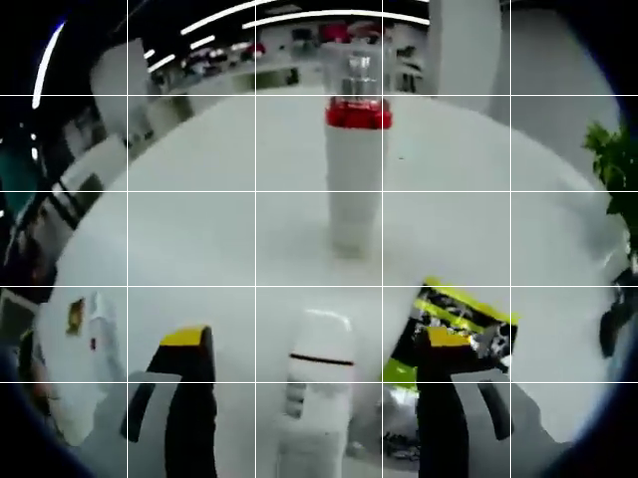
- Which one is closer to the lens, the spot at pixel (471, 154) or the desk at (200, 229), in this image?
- the desk at (200, 229)
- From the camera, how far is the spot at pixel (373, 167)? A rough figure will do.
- 5 inches
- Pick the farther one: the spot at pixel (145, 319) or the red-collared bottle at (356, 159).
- the spot at pixel (145, 319)
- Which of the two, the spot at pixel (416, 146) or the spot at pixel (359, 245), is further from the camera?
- the spot at pixel (416, 146)
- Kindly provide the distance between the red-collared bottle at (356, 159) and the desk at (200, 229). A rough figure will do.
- 8 inches
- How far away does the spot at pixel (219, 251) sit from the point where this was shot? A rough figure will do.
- 8 inches
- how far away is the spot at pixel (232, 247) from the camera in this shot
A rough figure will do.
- 8 inches
